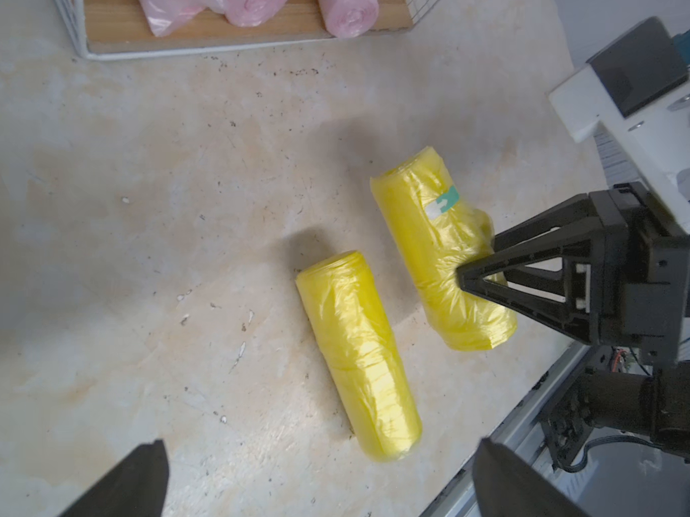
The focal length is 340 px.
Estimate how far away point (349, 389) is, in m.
0.23
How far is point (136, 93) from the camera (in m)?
0.21
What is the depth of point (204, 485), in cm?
20.7
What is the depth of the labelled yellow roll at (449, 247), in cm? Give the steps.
True span ≈ 13.4 cm
Endpoints: (410, 158), (494, 348)
Apparent span = √((494 − 410)² + (348 − 158)²) = 208 px
Depth = focal length × true span / apparent span = 340 × 13.4 / 208 = 21.9 cm
